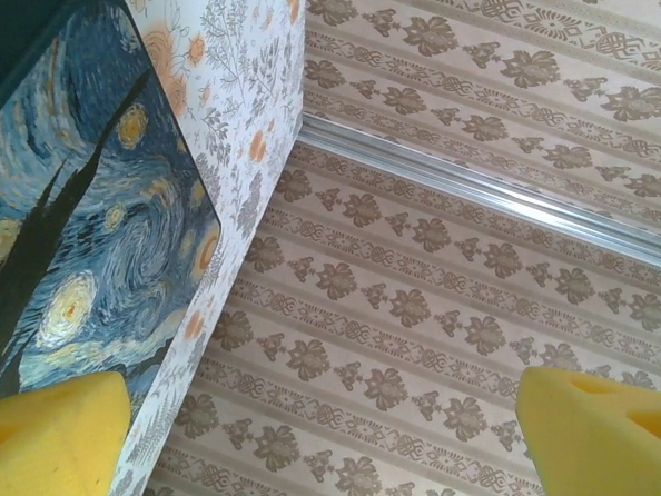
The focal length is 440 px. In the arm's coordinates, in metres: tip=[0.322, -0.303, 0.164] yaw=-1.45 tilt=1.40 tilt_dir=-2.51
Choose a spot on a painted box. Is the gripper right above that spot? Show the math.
Painted box: at (78, 219)
Spot straight below the gripper: (17, 280)
Error right in the picture ≈ 0.017 m
Error up in the picture ≈ -0.013 m, ignoring height (the point only appears above the landing spot because of the viewpoint)
Picture right, in the arm's axes = (cos(yaw), sin(yaw)) = (cos(-1.45), sin(-1.45)) = (0.121, -0.993)
Picture up, in the arm's axes = (-sin(yaw), cos(yaw)) = (0.993, 0.121)
Move = error right × picture right + error up × picture up = 0.017 × (0.121, -0.993) + (-0.013) × (0.993, 0.121) = (-0.011, -0.018) m
Target = tip + move = (0.322, -0.303) + (-0.011, -0.018) = (0.311, -0.321) m
Distance to move = √((-0.011)² + (-0.018)²) = 0.021 m
Lined up (within 0.02 m)? 0.021 ≥ 0.02, so no
